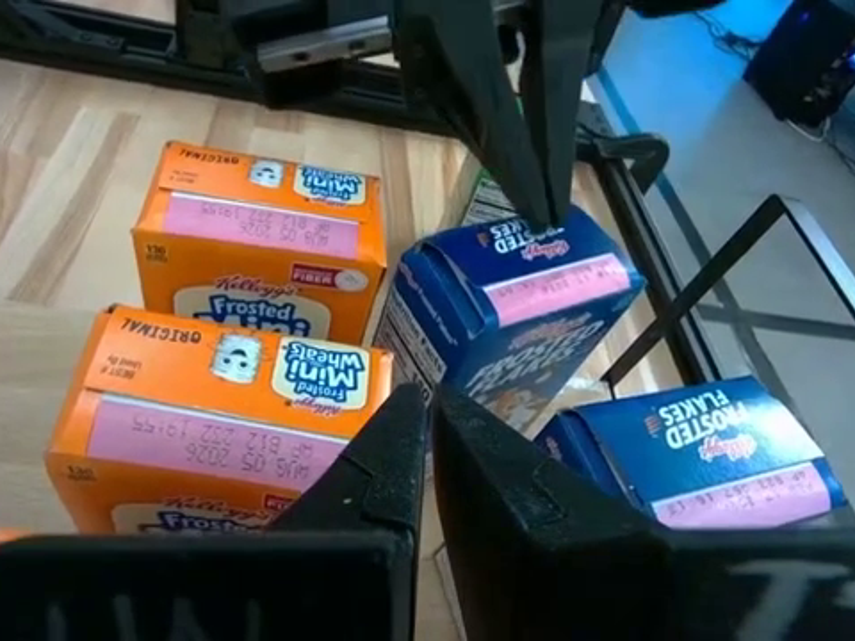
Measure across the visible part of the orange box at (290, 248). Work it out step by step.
True span ≈ 7.0 cm
Edges: (140, 221), (385, 266)
Span in the image = sqrt((385 - 140)^2 + (266 - 221)^2) = 249 px
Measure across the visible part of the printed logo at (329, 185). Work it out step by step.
True span ≈ 2.1 cm
Edges: (297, 180), (363, 192)
Span in the image = sqrt((363 - 297)^2 + (192 - 180)^2) = 67 px
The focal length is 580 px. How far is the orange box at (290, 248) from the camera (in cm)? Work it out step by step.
Depth = focal length * true span / span in the image = 580 * 7.0 / 249 = 16.3 cm
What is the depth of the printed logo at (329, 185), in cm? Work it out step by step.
Depth = focal length * true span / span in the image = 580 * 2.1 / 67 = 18.2 cm
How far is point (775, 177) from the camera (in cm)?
250.4
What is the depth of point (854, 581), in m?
0.035
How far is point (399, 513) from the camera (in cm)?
6.2
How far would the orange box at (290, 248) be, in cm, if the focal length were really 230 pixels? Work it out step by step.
Depth = focal length * true span / span in the image = 230 * 7.0 / 249 = 6.5 cm
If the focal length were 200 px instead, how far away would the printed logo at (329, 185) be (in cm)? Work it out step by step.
Depth = focal length * true span / span in the image = 200 * 2.1 / 67 = 6.3 cm
